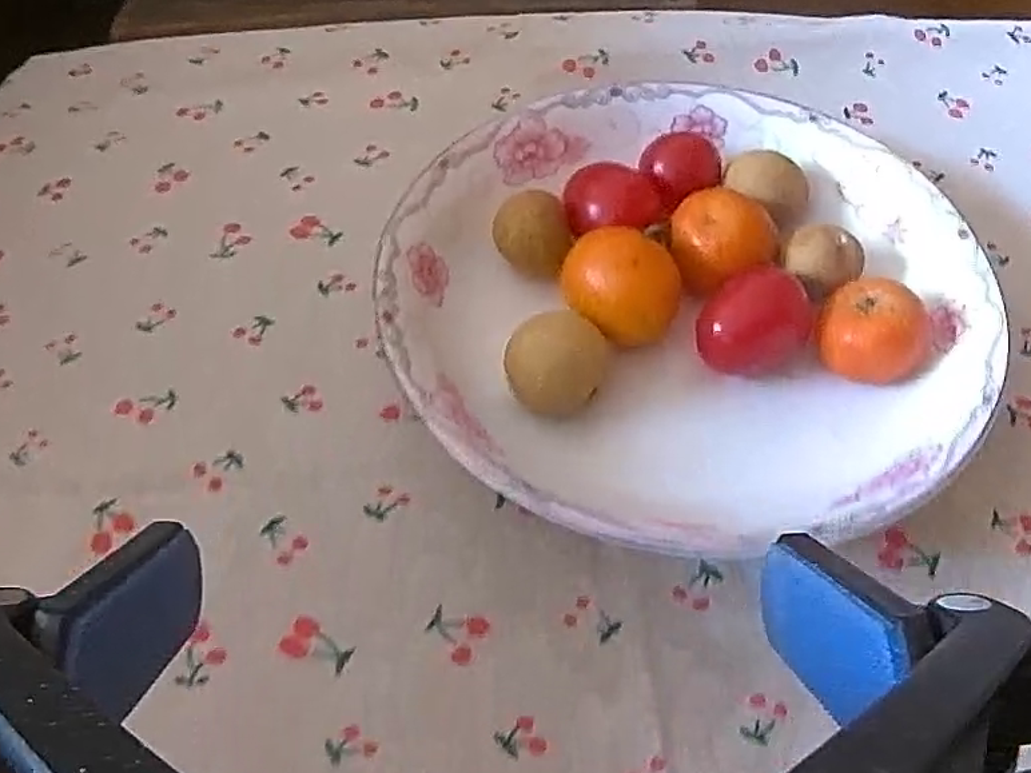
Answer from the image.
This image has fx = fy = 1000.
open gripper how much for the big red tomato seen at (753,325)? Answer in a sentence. It's about 3.6 cm across.
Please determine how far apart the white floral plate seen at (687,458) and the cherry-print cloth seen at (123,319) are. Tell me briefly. About 18.6 cm.
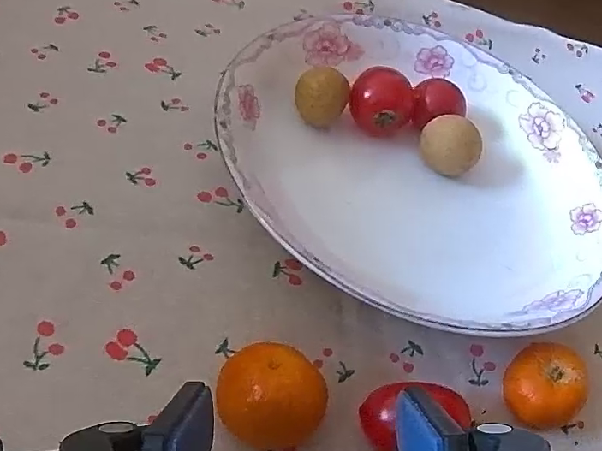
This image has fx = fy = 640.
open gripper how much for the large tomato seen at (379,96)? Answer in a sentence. It's about 3.0 cm across.
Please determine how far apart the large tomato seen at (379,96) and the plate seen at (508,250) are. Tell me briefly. About 9.0 cm.
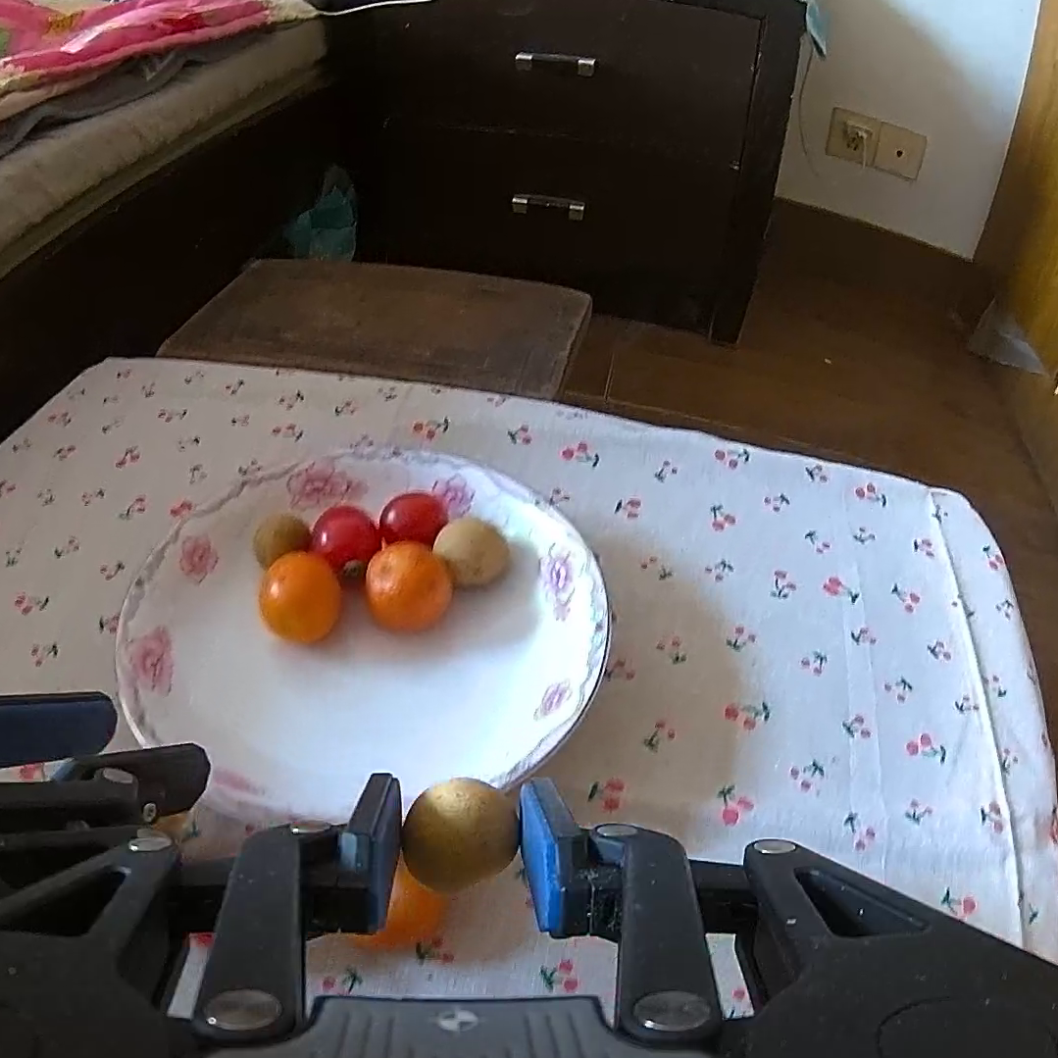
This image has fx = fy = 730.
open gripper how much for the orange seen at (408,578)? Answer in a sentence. It's about 3.4 cm across.
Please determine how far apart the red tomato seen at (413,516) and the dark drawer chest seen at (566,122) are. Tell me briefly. About 72.1 cm.
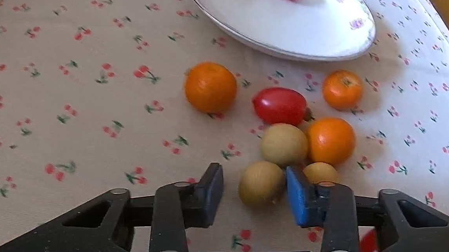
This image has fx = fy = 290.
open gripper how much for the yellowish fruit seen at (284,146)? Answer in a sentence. It's about 3.0 cm across.
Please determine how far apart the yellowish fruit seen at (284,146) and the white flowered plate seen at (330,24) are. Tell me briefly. About 16.6 cm.
